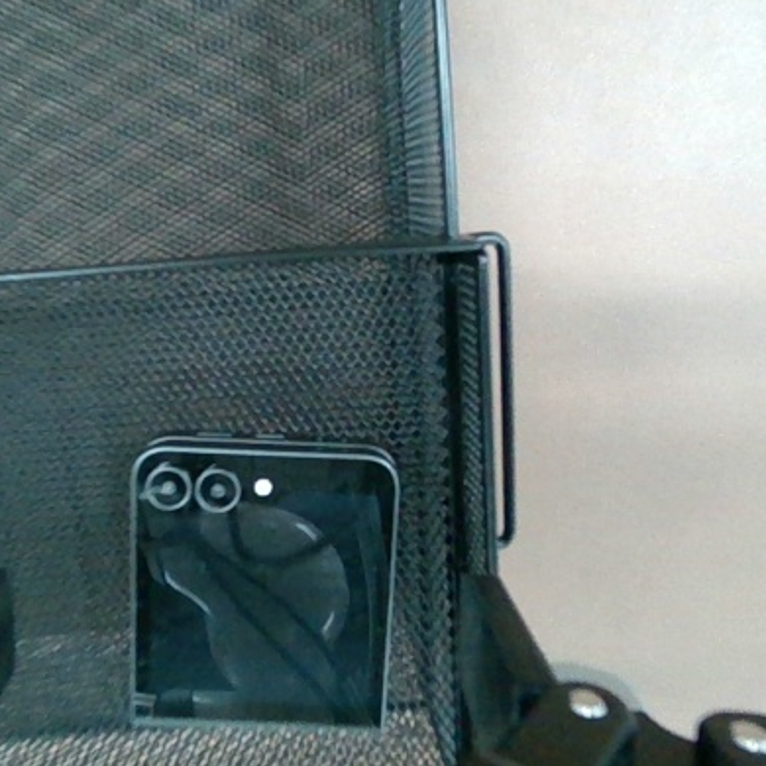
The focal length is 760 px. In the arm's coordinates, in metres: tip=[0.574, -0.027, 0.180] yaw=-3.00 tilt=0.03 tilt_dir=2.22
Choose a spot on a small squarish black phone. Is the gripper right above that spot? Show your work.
Small squarish black phone: at (260, 586)
Spot straight below the gripper: (249, 516)
Gap right in the image ≈ 0.003 m
Gap up in the image ≈ -0.020 m
Image right, in the arm's axes = (cos(yaw), sin(yaw)) = (cos(-3.00), sin(-3.00)) = (-0.990, -0.141)
Image up, in the arm's axes = (-sin(yaw), cos(yaw)) = (0.141, -0.990)
Move = gap right * image right + gap up * image up = 0.003 * (-0.990, -0.141) + (-0.020) * (0.141, -0.990) = (-0.006, 0.019) m
New position = tip + move = (0.574, -0.027) + (-0.006, 0.019) = (0.568, -0.008) m
Distance to move = sqrt((-0.006)^2 + 0.019^2) = 0.01992 m
Lined up (within 0.02 m)? 0.01992 < 0.02, so yes
